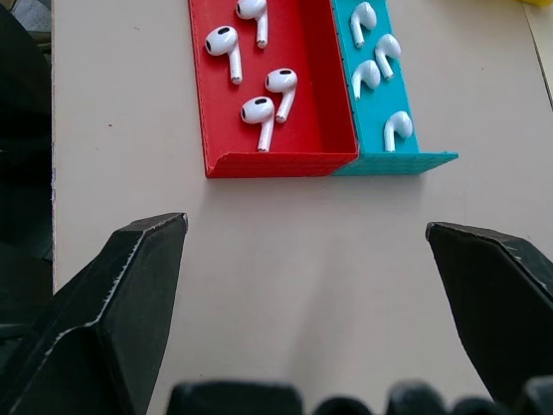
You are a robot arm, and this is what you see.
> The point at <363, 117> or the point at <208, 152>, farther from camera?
The point at <363, 117>
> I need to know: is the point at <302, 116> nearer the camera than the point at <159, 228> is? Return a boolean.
False
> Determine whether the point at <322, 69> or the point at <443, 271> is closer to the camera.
The point at <443, 271>
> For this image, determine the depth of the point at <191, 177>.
200mm
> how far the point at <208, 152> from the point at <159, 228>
124mm
